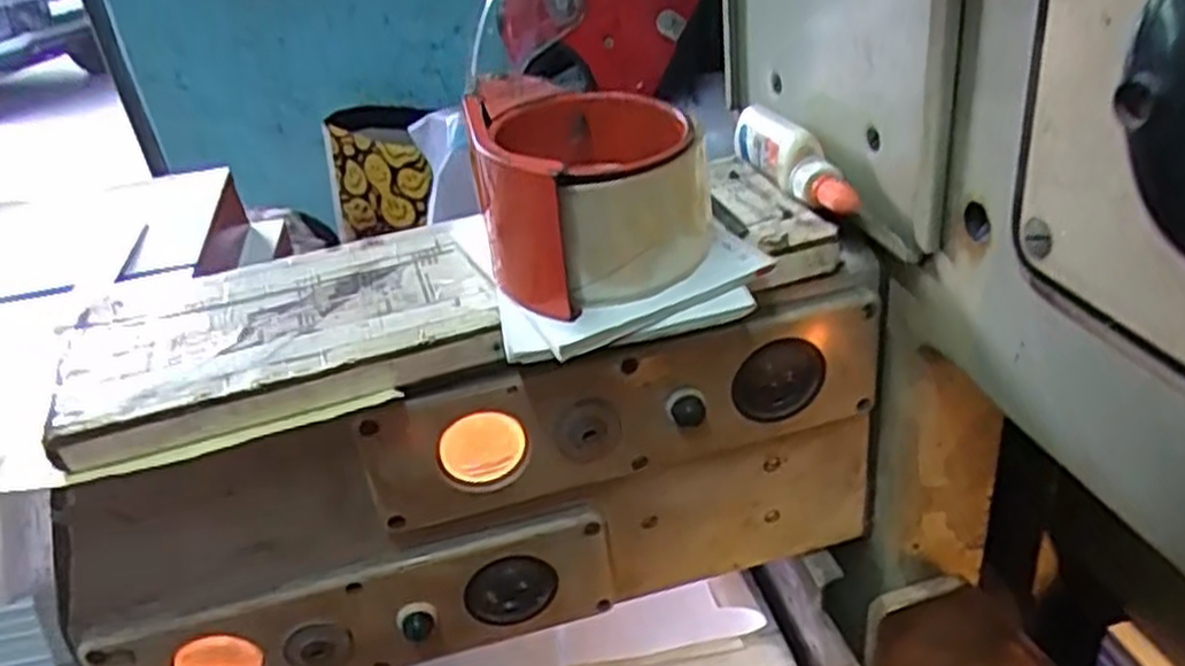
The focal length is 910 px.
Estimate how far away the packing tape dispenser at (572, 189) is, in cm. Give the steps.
Edges: (479, 202), (711, 204)
Real span ≈ 9.5 cm
Apparent span = √((711 - 479)² + (204 - 202)²) = 232 px
Distance = focal length · real span / apparent span = 910 · 9.5 / 232 = 37.3 cm
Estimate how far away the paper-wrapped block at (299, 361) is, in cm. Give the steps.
Edges: (53, 397), (493, 285)
Real span ≈ 18.9 cm
Apparent span = √((493 - 53)² + (397 - 285)²) = 454 px
Distance = focal length · real span / apparent span = 910 · 18.9 / 454 = 37.9 cm
